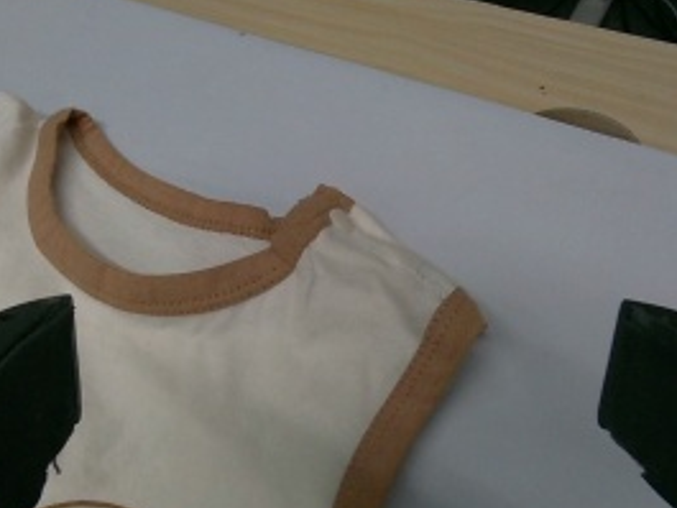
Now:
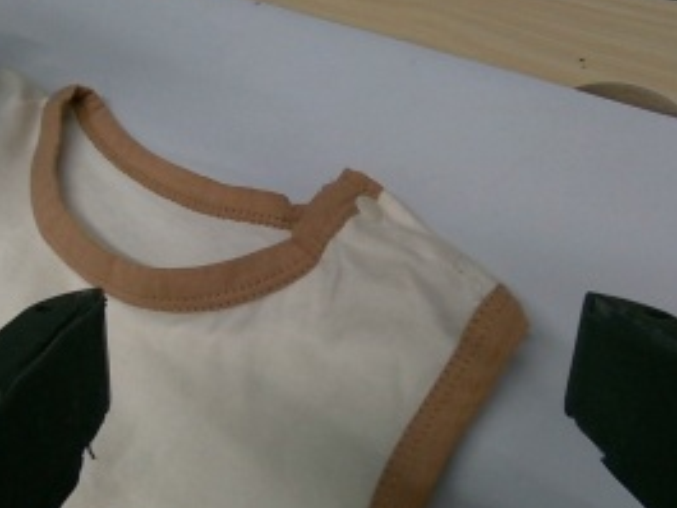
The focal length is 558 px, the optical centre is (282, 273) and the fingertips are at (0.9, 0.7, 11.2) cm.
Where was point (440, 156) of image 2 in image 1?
[408, 174]
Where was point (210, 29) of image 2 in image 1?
[197, 57]
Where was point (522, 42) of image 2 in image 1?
[488, 71]
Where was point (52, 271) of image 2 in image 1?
[47, 279]
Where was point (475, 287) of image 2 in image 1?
[436, 290]
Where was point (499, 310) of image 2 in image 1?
[456, 310]
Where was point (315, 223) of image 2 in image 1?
[291, 234]
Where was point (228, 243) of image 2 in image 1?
[212, 252]
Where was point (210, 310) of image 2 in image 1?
[195, 313]
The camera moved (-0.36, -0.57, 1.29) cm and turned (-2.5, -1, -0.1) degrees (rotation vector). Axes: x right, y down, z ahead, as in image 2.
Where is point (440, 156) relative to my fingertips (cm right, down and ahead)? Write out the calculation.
Match in image 1: (408, 174)
Lens distortion: small
Corrected for the turn = (408, 174) rotated by (2.5, 1, 0.1) degrees = (420, 148)
Parallax in x = 420 - 440 = -20 px
Pixels from centre = 420 - 282 = 138 px
Depth = (focal length * move right - pixels from centre * move ahead) / parallax = (558 * (-0.36) - 138 * 1.29) / (-20) = (-200.88 - 178.02) / (-20) = -378.9 / (-20) = 18.9 cm
Right of the camera = (x - centre x) * depth / focal length = (440 - 282) * 18.9 / 558 = 5.4 cm
Down from the camera = (y - centre y) * depth / focal length = (156 - 273) * 18.9 / 558 = -4.0 cm
From the fingertips = (right, down, depth) - fingertips = (5.4, -4.0, 18.9) - (0.9, 0.7, 11.2) = (4.5, -4.7, 7.7) cm
If I closed now, would that point be between the fingertips? no
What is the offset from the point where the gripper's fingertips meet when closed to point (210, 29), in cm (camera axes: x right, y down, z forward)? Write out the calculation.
Match in image 1: (197, 57)
Lens distortion: small
Corrected for the turn = (197, 57) rotated by (2.5, 1, 0.1) degrees = (206, 29)
Parallax in x = 206 - 210 = -4 px, too small to triangulate
Depth by eye ≈ 22.9 cm
Right of the camera = (x - centre x) * depth / focal length = (210 - 282) * 22.9 / 558 = -3.0 cm
Down from the camera = (y - centre y) * depth / focal length = (29 - 273) * 22.9 / 558 = -10.0 cm
From the fingertips = (right, down, depth) - fingertips = (-3.0, -10.0, 22.9) - (0.9, 0.7, 11.2) = (-3.9, -10.7, 11.7) cm
If I closed now, would that point be between the fingertips? no
